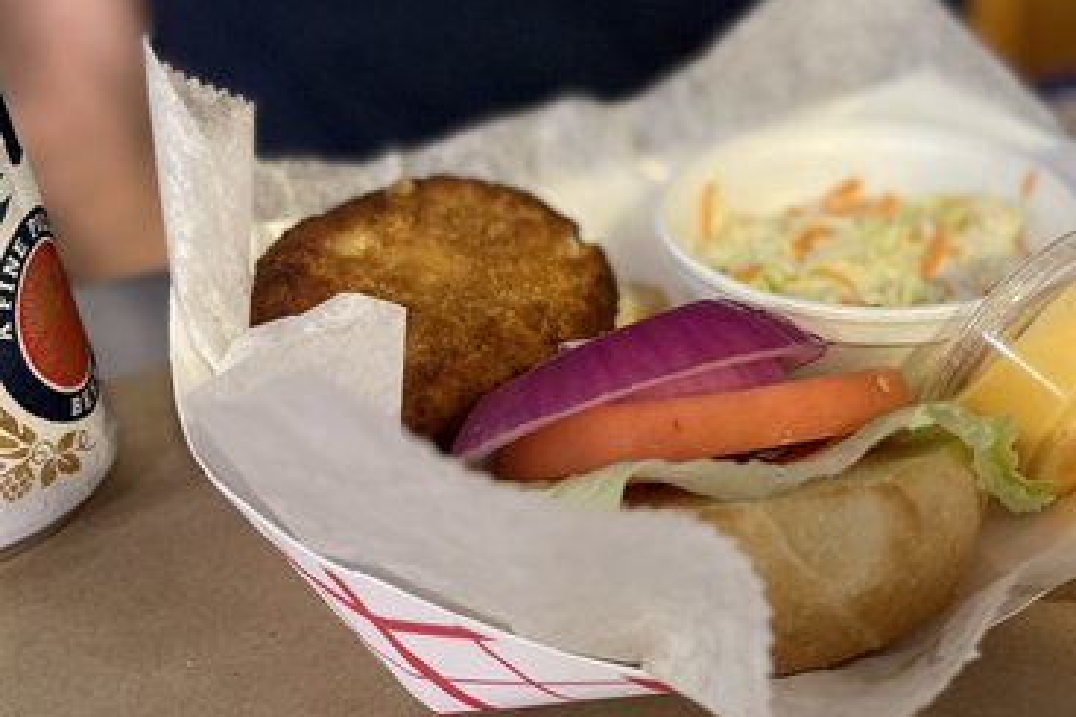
What's the z-distance of the crab cake at (448, 285) from the camera?
(A) 48.6cm (B) 22.6cm
(A)

What depth does the camera see the point at (975, 449) at?
(A) 71.7cm (B) 44.3cm
(B)

What's the spatial distance between the point at (209, 703) and the red onion slice at (641, 370)?
(A) 24.9cm (B) 16.2cm (C) 10.6cm (D) 38.2cm
(C)

From the camera, how far is the tomato slice at (706, 422)?
(A) 77.0cm (B) 43.4cm
(B)

